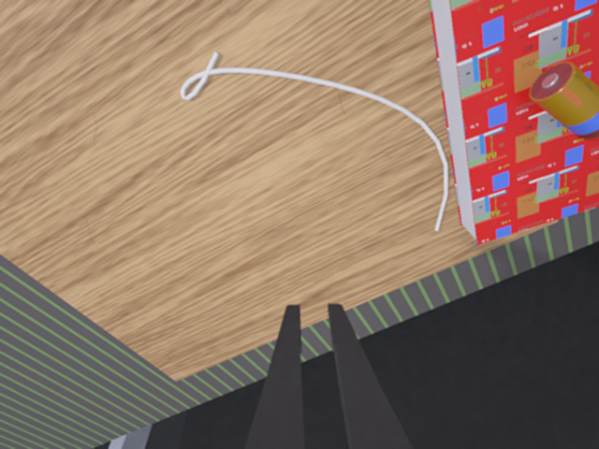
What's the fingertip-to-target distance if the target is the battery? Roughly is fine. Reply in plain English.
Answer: I'd put it at 20 centimetres.
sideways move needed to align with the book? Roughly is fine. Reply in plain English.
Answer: It comes to 14 centimetres to the right.
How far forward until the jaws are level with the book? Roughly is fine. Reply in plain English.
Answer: The book is 13 centimetres ahead.
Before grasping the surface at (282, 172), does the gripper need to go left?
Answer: yes
